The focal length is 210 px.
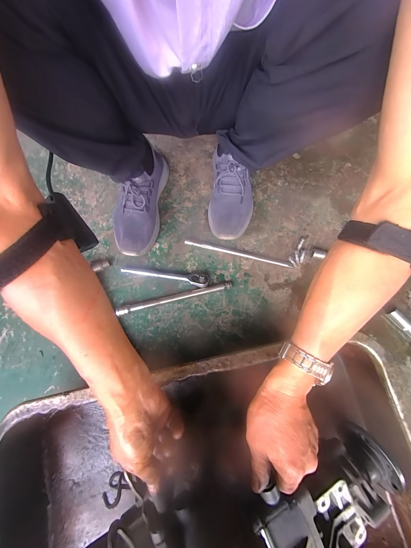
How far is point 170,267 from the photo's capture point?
481mm

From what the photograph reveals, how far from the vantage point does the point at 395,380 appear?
1.045 feet

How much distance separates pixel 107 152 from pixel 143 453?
40.3cm

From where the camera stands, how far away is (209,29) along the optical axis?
7.30 inches

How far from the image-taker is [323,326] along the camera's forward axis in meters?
0.215

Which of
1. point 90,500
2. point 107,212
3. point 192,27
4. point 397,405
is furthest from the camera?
point 107,212

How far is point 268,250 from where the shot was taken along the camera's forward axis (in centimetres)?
49.3

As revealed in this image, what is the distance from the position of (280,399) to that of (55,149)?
41.4 centimetres

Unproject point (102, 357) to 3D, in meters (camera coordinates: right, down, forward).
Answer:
(-0.104, 0.085, 0.214)

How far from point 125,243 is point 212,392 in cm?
35.0

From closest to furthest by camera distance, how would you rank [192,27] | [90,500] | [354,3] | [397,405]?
[354,3], [192,27], [397,405], [90,500]

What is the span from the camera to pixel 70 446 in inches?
14.84

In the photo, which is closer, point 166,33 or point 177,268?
point 166,33

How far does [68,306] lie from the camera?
19.7 centimetres

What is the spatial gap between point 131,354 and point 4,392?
374mm

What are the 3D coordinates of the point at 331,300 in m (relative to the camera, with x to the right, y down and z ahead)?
(0.127, 0.027, 0.209)

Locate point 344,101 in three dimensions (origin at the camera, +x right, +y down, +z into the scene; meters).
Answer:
(0.125, -0.154, 0.188)

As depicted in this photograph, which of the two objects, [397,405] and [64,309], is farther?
[397,405]

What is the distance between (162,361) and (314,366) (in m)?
0.300

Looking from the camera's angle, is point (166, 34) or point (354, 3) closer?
point (354, 3)

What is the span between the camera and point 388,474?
29.8cm

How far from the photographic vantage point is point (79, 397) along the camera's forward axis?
1.041 feet

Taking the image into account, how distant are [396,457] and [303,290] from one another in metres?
0.301
